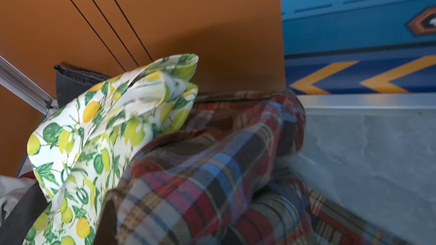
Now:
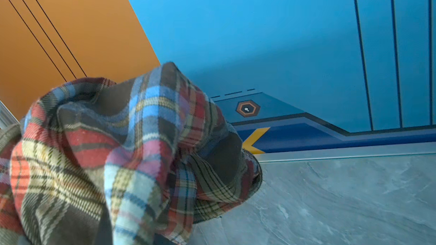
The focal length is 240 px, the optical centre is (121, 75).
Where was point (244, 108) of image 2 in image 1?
[432, 19]
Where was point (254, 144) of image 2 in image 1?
[396, 79]
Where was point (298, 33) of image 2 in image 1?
out of view
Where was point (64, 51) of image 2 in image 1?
out of view
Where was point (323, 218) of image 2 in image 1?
out of view
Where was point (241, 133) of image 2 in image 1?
[382, 63]
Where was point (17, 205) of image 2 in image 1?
moved
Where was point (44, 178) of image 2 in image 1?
moved
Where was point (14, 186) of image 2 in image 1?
moved
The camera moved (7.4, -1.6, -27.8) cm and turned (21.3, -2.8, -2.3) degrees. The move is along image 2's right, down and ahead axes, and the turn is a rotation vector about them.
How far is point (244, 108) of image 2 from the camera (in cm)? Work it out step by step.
In image 1: (432, 19)
Lens distortion: small
Corrected for the turn = (432, 19) rotated by (-21.3, 2.8, 2.3) degrees = (463, 122)
Disparity in x = 463 - 244 = 219 px
Pixels from centre = 463 - 121 = 342 px
Depth = (focal length * move right - pixels from centre * move ahead) / disparity = (240 * 7.4 - 342 * (-27.8)) / 219 = (1776 - (-9507.6)) / 219 = 11283.6 / 219 = 51.5 cm
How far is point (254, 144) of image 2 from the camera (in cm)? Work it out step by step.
In image 1: (396, 79)
Lens distortion: small, but non-square pixels can throw off triangulation
Estimated depth ~ 55.6 cm
